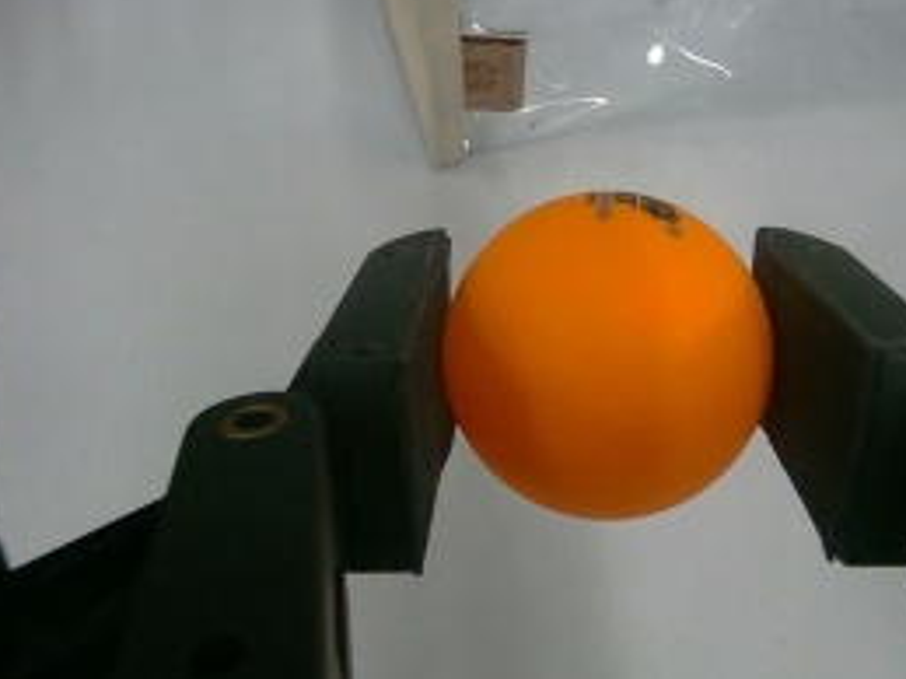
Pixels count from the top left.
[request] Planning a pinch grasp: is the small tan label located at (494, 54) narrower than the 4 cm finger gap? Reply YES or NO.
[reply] YES
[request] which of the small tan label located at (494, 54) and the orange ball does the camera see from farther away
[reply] the small tan label
